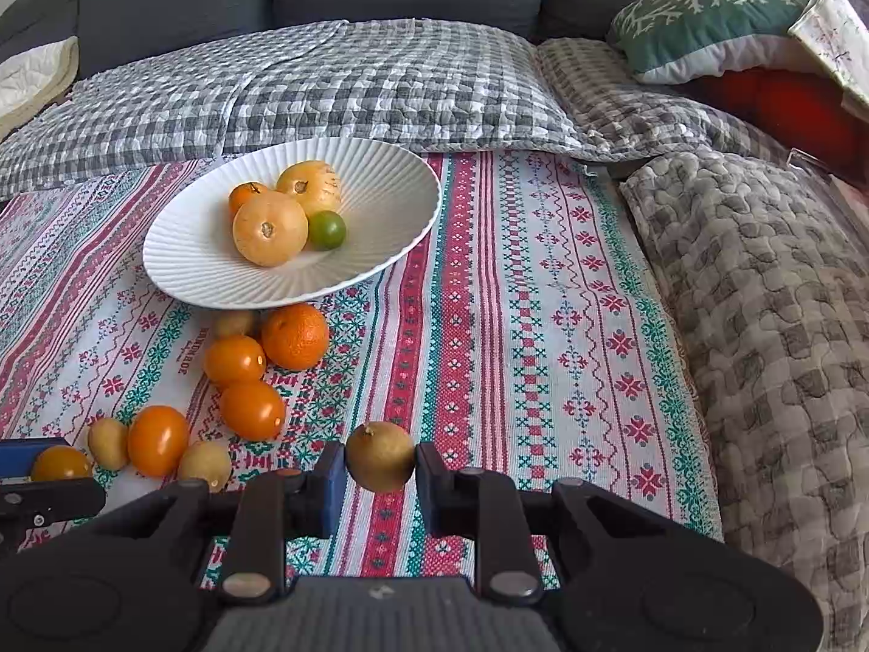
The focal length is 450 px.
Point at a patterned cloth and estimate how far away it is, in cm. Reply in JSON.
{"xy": [519, 339], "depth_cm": 24.7}
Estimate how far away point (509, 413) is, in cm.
22.1
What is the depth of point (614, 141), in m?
0.345
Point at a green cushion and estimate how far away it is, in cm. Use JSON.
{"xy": [698, 27], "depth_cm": 29.3}
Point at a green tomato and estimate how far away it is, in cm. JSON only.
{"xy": [326, 227], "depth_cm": 30.2}
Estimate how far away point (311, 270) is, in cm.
28.9
